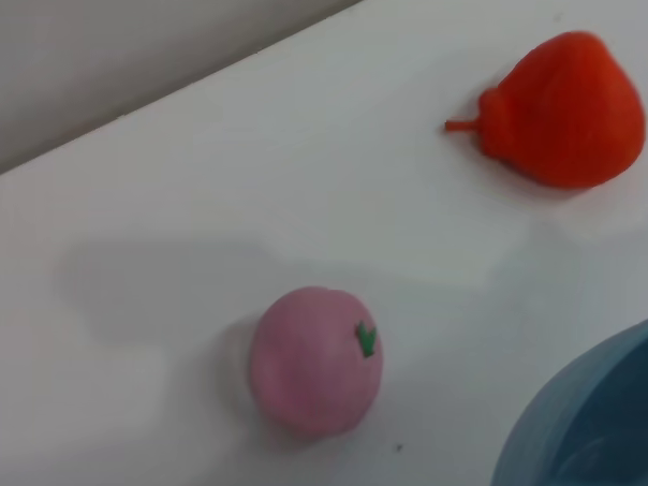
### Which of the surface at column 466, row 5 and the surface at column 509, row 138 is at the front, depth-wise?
the surface at column 509, row 138

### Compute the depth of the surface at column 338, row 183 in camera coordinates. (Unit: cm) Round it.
about 36 centimetres

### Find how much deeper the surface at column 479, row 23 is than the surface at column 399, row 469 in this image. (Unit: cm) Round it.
about 12 centimetres

